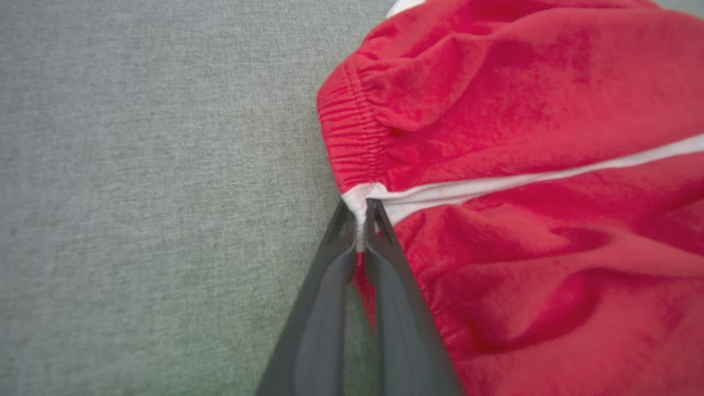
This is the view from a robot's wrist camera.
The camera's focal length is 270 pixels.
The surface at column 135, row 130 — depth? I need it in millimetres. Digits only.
97

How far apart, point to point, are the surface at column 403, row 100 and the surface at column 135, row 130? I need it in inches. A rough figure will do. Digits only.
4

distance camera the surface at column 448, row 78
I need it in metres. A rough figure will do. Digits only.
0.09

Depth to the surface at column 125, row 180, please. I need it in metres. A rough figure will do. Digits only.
0.09

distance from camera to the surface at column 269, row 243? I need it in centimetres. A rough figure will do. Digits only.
9

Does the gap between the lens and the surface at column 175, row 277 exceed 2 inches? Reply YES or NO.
YES

